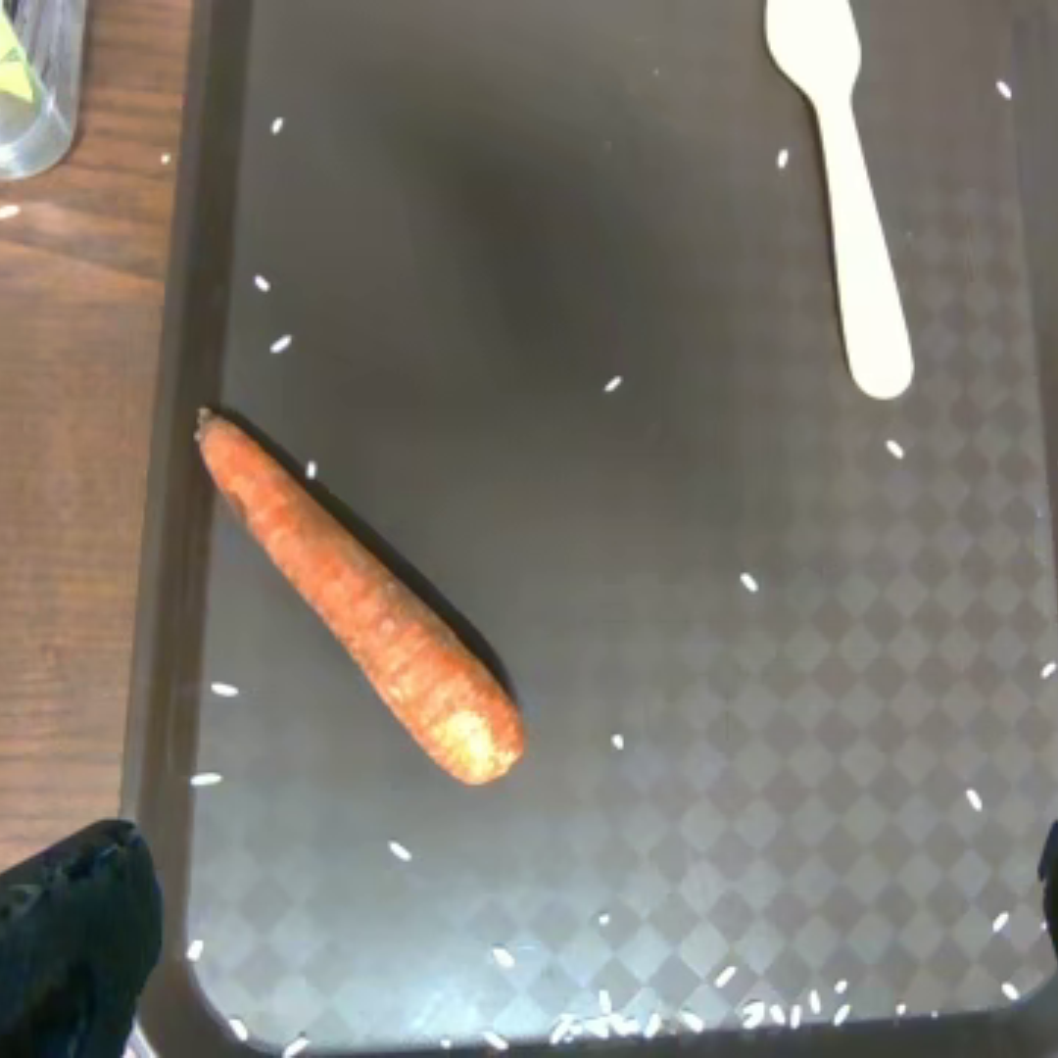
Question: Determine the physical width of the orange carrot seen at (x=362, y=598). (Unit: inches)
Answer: about 0.8 inches

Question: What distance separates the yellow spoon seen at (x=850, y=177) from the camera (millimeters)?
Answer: about 325 millimeters

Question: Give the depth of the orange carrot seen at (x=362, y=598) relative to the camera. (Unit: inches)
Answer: about 10.0 inches

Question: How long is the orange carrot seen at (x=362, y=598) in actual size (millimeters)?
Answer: about 132 millimeters

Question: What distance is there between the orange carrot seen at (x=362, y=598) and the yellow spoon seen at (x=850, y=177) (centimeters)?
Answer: about 21.5 centimeters

